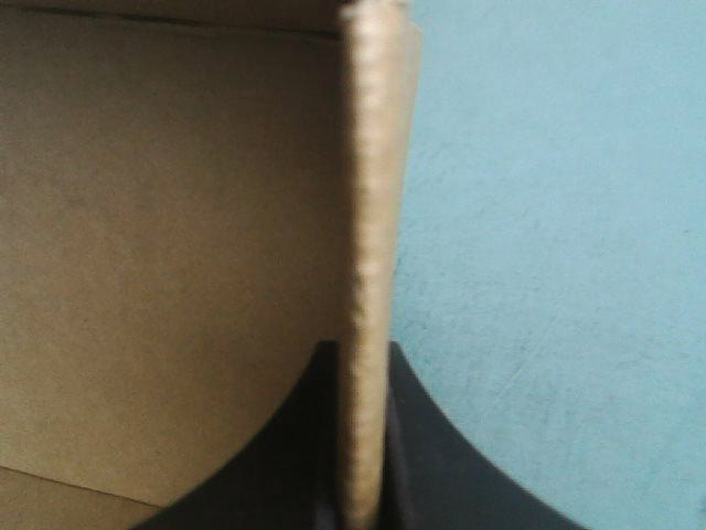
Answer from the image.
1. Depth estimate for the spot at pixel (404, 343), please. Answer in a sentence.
Seen from the camera, the spot at pixel (404, 343) lies at a depth of 298 millimeters.
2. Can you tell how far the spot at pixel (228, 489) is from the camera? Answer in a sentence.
In this image, the depth of the spot at pixel (228, 489) is roughly 67 millimeters.
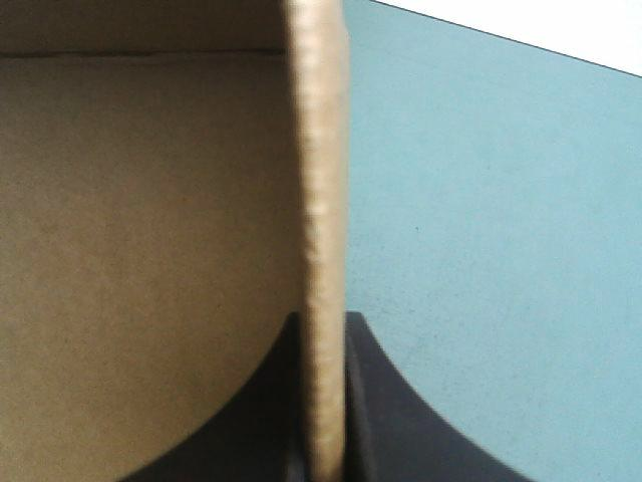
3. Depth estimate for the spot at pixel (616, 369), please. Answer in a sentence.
Seen from the camera, the spot at pixel (616, 369) lies at a depth of 390 millimeters.
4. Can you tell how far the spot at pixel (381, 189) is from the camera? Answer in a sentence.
In this image, the depth of the spot at pixel (381, 189) is roughly 432 millimeters.
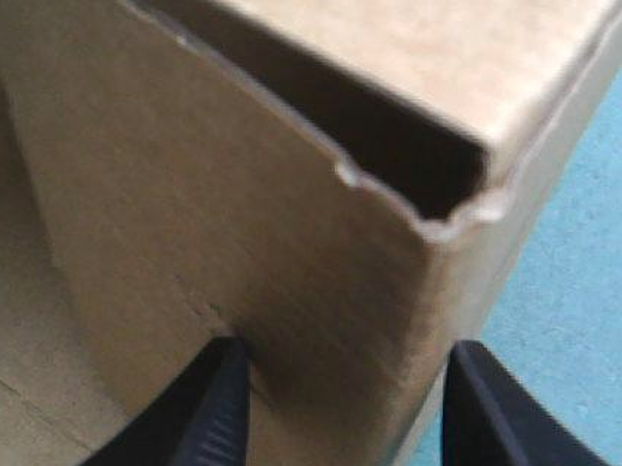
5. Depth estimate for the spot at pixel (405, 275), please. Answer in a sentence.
Seen from the camera, the spot at pixel (405, 275) lies at a depth of 79 millimeters.
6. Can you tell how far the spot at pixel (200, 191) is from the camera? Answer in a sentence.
In this image, the depth of the spot at pixel (200, 191) is roughly 102 millimeters.
